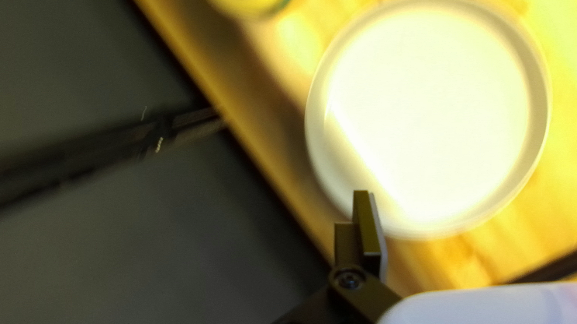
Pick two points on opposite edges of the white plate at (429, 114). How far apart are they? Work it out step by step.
Real size ≈ 25.2 cm
Edge pixels: (304, 119), (549, 119)
Size in pixels = 549 - 304 = 245 px
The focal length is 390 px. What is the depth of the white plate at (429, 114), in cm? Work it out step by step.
Distance = focal length * real size / size in pixels = 390 * 25.2 / 245 = 40.1 cm
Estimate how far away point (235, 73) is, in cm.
45.8
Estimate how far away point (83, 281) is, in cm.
40.4
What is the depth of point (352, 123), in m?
0.45
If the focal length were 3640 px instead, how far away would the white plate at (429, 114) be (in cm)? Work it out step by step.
Distance = focal length * real size / size in pixels = 3640 * 25.2 / 245 = 374.4 cm
